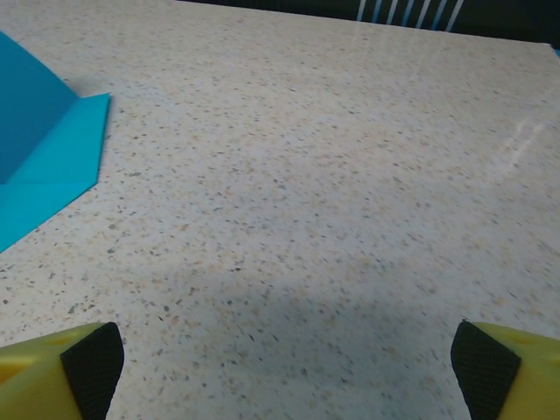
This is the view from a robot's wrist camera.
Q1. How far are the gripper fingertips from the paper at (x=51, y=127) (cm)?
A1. 25.5 centimetres.

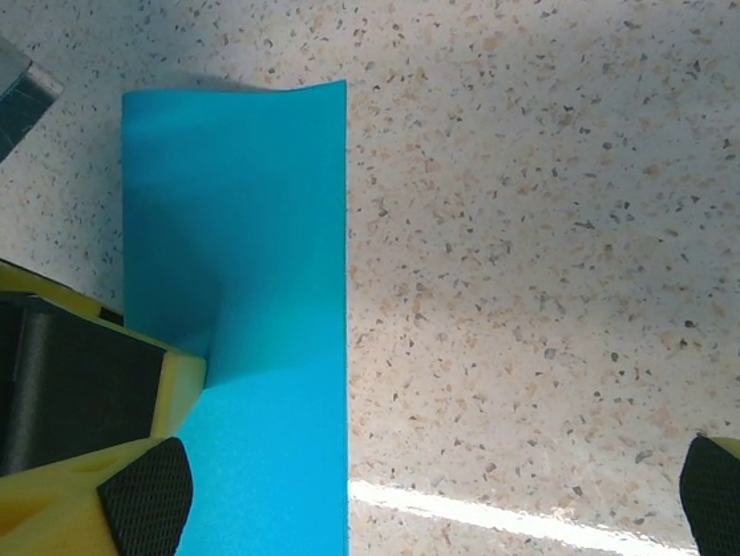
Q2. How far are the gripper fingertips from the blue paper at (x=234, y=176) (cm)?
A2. 15.0 centimetres.

